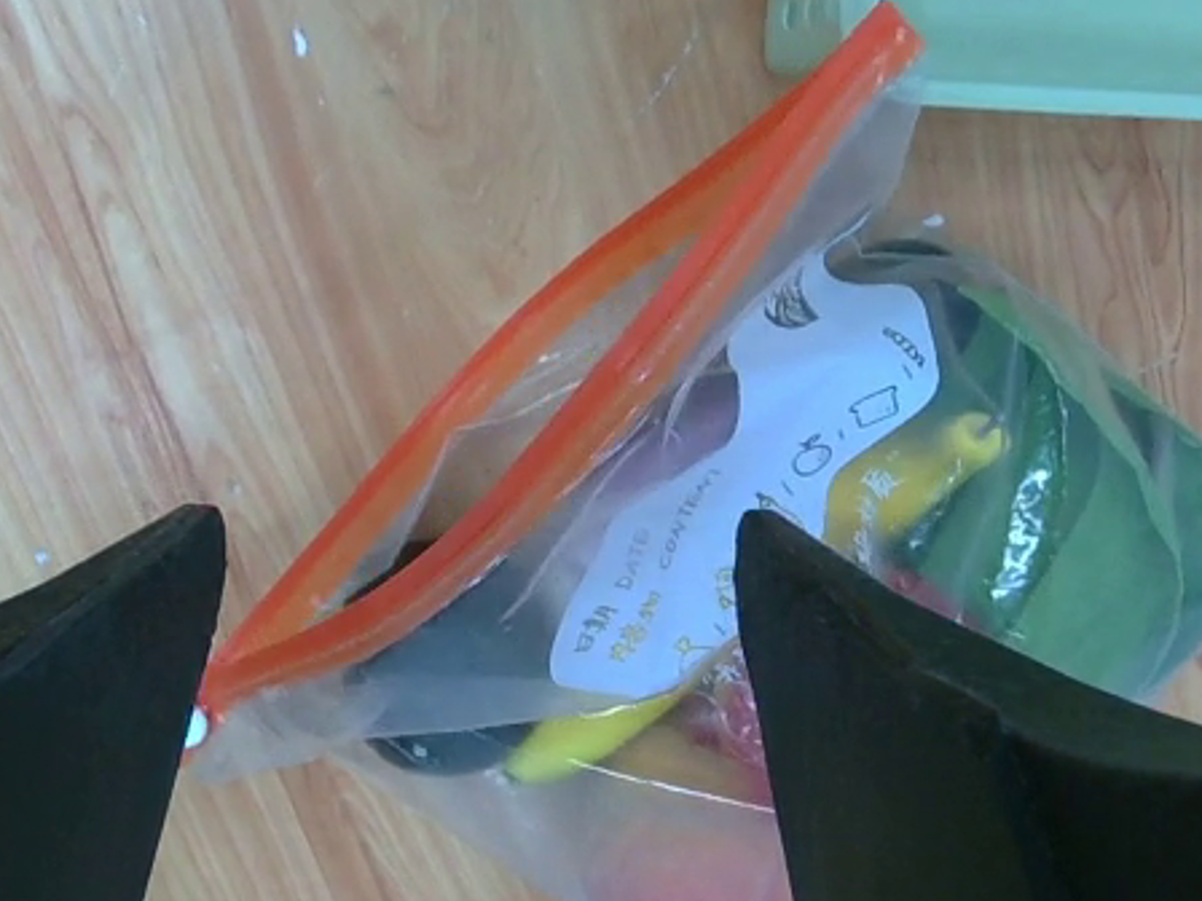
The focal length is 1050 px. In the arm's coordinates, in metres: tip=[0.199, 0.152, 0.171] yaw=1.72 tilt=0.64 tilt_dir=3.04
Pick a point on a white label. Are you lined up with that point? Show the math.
White label: pixel (830, 357)
Where the gripper would land, going straight down: (399, 330)
Offset right in the image: about 0.078 m
Offset up in the image: about 0.012 m (measured in the arm's xy plane; from this camera angle, the point appears below the landing spot)
Image right, in the arm's axes = (cos(yaw), sin(yaw)) = (cos(1.72), sin(1.72)) = (-0.149, 0.989)
Image up, in the arm's axes = (-sin(yaw), cos(yaw)) = (-0.989, -0.149)
Move = offset right * image right + offset up * image up = 0.078 * (-0.149, 0.989) + 0.012 * (-0.989, -0.149) = (-0.023, 0.075) m
Target = tip + move = (0.199, 0.152) + (-0.023, 0.075) = (0.176, 0.227) m
Length of the move = sqrt((-0.023)^2 + 0.075^2) = 0.078 m
Lined up (within 0.02 m)? 0.078 >= 0.02, so no
